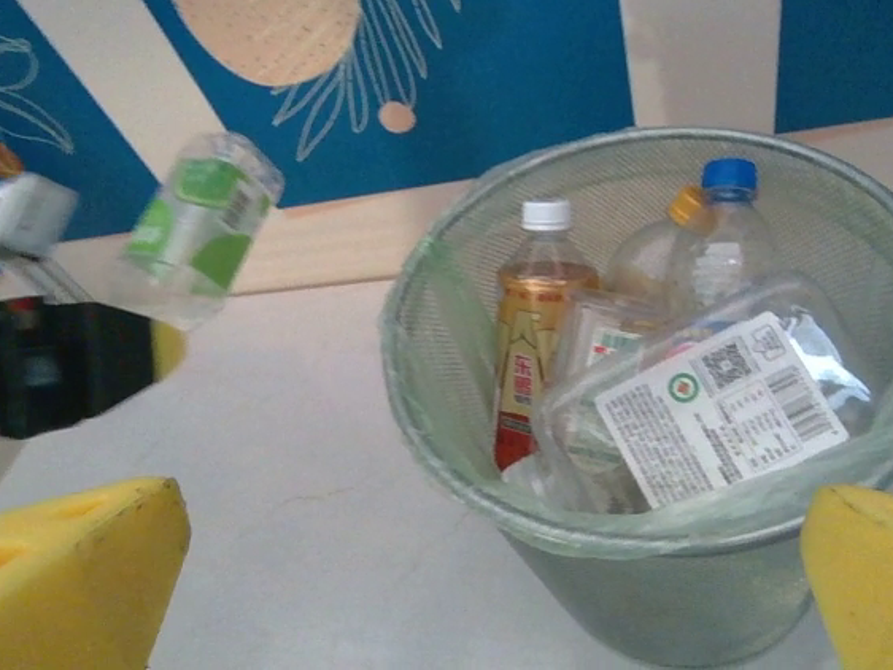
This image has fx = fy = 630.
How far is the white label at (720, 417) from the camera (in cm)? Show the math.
True span ≈ 8.5 cm
Edge pixels: (628, 465), (807, 373)
Span in the image = √((807 - 628)² + (465 - 373)²) = 201 px
Distance from the camera = focal length · true span / span in the image = 630 · 8.5 / 201 = 26.6 cm
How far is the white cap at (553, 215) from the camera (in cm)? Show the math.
True span ≈ 2.9 cm
Edge pixels: (523, 215), (571, 215)
Span in the image = 571 - 523 = 48 px
Distance from the camera = focal length · true span / span in the image = 630 · 2.9 / 48 = 38.1 cm
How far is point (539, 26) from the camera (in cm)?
53.5
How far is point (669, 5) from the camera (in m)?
0.51
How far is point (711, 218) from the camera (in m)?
0.36
